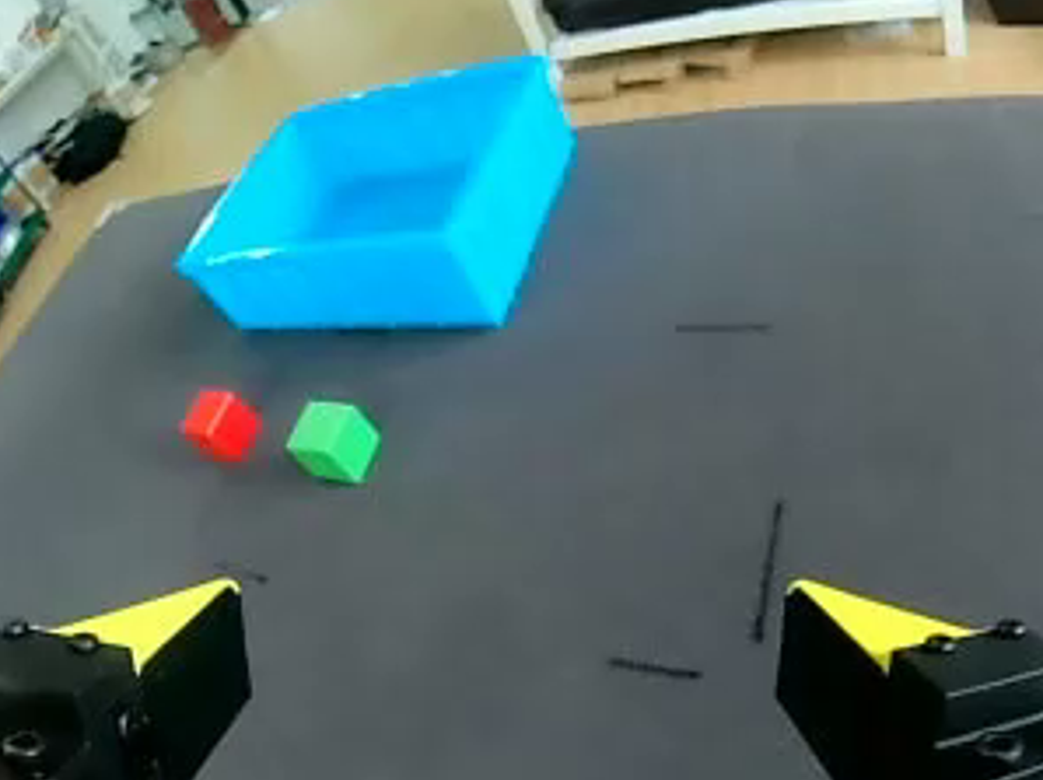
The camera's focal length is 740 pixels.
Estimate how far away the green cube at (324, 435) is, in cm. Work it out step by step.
Physical span: about 4.6 cm
Edges: (295, 421), (374, 460)
Span in the image = sqrt((374 - 295)^2 + (460 - 421)^2) = 88 px
Distance = focal length * physical span / span in the image = 740 * 4.6 / 88 = 38.7 cm
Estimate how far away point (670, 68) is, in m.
1.812
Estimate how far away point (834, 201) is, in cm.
37.1
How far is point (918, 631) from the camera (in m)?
0.083
